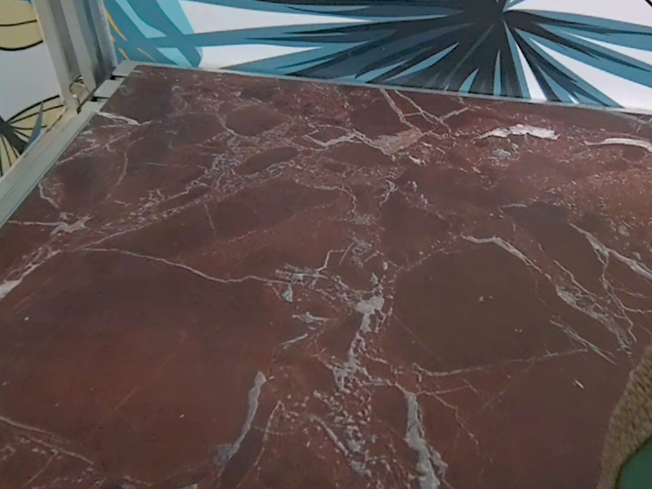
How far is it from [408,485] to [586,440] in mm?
75

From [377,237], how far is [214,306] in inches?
3.49

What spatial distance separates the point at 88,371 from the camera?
27.4 cm

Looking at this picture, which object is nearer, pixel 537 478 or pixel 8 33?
pixel 537 478

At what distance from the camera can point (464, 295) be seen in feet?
0.951

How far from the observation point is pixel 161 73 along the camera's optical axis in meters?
0.444

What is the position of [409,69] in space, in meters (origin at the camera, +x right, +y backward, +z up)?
(0.068, -0.454, 0.131)

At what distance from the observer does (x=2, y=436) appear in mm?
257

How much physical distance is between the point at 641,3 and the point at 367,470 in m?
0.360

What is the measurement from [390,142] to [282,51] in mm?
138

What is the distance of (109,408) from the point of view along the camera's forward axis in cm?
26.2

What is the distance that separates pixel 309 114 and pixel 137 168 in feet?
0.371

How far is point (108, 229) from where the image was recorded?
33.2cm

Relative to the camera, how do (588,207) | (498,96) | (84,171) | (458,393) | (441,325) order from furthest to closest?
(498,96), (84,171), (588,207), (441,325), (458,393)

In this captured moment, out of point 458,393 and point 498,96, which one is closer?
point 458,393

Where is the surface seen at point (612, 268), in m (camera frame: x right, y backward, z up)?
(0.155, -0.299, -0.012)

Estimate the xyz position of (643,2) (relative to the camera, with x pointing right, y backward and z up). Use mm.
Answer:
(234, -386, 167)

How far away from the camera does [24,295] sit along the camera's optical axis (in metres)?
0.304

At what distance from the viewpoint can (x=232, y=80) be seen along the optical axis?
0.436m

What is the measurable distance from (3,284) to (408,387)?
0.644ft

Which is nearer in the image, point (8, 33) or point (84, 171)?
point (84, 171)

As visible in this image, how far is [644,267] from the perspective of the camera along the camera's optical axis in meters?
0.298

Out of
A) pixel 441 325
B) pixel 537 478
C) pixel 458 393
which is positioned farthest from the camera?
pixel 441 325
